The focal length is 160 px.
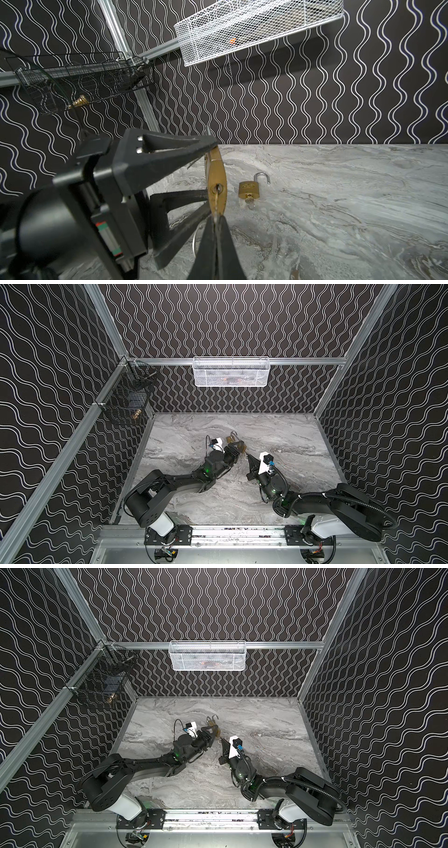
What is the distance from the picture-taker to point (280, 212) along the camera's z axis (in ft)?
1.040

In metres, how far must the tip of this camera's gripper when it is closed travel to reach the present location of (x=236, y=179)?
0.359

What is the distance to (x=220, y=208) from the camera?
128 mm

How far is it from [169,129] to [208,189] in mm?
732

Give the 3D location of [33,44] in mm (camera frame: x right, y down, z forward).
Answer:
(-549, -259, 472)

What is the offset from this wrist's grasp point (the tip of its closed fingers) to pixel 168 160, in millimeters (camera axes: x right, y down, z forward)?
(-31, -35, 14)

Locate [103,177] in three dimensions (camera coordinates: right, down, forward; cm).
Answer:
(-6.3, 2.2, 8.8)

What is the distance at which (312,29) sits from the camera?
1.400 ft

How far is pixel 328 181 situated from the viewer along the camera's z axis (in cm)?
35.5

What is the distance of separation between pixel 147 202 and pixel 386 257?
328 millimetres

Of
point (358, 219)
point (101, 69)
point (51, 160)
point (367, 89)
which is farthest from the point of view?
point (101, 69)

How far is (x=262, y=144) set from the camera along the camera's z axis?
0.621 m

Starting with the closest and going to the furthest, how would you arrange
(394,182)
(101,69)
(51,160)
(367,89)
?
(394,182) → (367,89) → (51,160) → (101,69)

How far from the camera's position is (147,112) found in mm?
794

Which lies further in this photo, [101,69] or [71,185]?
[101,69]

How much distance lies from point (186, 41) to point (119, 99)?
435 millimetres

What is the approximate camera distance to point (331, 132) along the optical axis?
497 mm

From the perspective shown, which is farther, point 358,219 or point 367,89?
point 367,89

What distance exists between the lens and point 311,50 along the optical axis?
1.462 ft

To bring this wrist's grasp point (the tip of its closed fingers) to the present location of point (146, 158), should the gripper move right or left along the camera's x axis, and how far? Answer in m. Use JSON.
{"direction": "left", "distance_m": 0.044}

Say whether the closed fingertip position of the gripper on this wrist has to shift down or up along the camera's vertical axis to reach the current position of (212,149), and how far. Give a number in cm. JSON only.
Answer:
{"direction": "up", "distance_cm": 3.9}

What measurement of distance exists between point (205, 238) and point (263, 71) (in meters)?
0.537

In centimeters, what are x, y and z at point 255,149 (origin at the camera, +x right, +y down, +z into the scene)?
(14.0, 4.6, 55.3)

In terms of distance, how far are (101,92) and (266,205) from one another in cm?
71.2

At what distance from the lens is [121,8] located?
65.3 cm

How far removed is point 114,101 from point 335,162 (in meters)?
0.822

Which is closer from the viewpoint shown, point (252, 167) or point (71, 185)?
point (71, 185)
